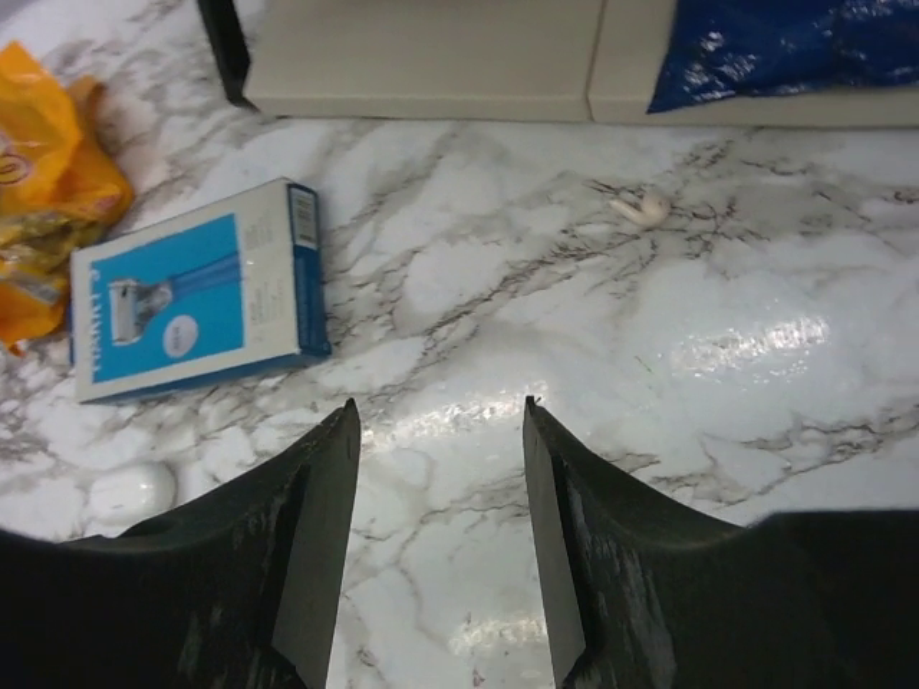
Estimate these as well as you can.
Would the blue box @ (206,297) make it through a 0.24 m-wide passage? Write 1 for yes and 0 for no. 1
